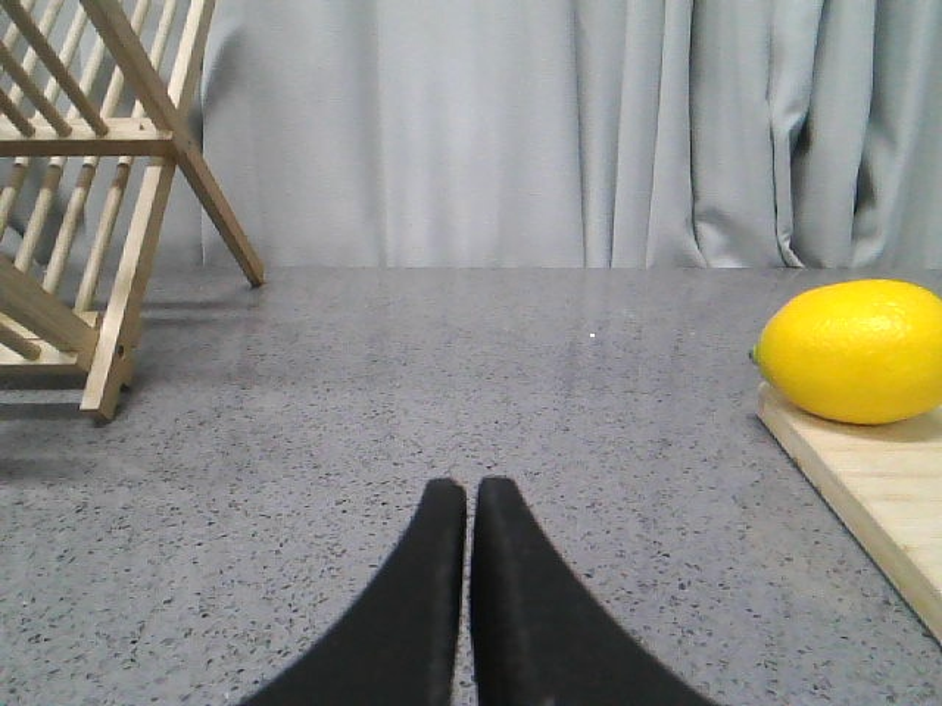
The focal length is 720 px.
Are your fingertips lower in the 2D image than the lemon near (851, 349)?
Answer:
Yes.
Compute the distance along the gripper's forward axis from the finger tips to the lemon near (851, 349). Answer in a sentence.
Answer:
Moving straight along its axis, the tool tip reaches the level of the lemon near (851, 349) after 19.4cm.
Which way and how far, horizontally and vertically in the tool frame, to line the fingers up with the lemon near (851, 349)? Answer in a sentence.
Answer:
To line the gripper up with the lemon near (851, 349) in its own frame, it should move 16.8cm right and 5.0cm down.
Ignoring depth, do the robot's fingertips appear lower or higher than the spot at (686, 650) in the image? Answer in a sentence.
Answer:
The robot's fingertips are higher in the image.
